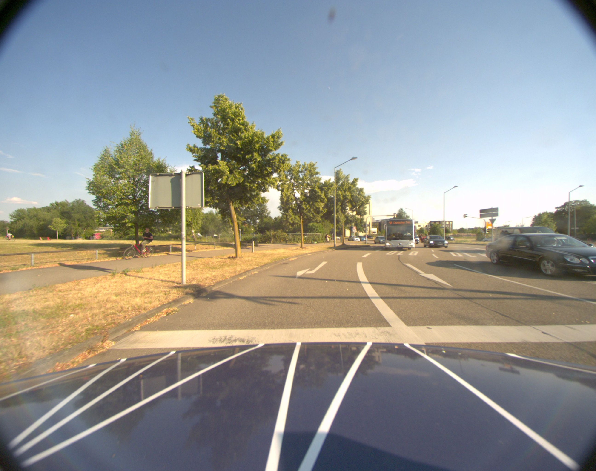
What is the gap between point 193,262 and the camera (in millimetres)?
11819

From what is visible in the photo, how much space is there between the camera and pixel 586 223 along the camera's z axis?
7137cm

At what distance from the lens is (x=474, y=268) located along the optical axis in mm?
9225

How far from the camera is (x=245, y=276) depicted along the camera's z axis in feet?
26.4

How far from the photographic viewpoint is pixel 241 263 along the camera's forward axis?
1143cm

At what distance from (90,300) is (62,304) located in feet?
1.53

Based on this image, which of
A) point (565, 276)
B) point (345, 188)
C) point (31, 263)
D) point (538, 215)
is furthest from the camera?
point (538, 215)

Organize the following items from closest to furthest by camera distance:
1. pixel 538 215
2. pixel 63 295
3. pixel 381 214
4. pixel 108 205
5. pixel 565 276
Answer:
pixel 63 295 < pixel 565 276 < pixel 108 205 < pixel 381 214 < pixel 538 215

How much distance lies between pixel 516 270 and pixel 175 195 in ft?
43.2

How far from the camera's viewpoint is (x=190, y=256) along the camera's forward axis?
15.1 metres

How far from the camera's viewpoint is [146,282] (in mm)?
7269

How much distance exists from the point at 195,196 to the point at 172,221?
11.6 m

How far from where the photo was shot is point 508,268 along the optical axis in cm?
903

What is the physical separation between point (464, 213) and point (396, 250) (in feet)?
118

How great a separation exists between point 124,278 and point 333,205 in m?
23.8

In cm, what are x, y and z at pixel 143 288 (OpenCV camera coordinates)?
(-484, 156, 650)

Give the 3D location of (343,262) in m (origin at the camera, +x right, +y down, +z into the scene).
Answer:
(2.51, 1.41, 11.84)

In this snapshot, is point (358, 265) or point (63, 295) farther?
point (358, 265)

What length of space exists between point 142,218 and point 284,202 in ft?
35.3

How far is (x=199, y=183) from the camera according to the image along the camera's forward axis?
21.0ft

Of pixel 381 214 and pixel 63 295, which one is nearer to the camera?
pixel 63 295

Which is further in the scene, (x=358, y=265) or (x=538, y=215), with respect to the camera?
(x=538, y=215)

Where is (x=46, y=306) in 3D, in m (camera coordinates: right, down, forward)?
(-5.65, 1.54, 4.69)
